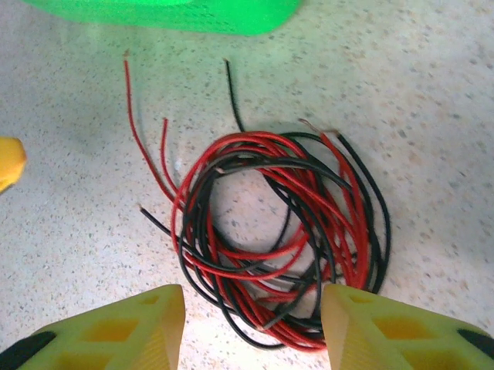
The yellow block at (12, 154) is placed, relative to the green basket at (241, 17), to the left in this shot.
The way the green basket at (241, 17) must go, vertically in the frame, to land at the yellow block at (12, 154) is down.
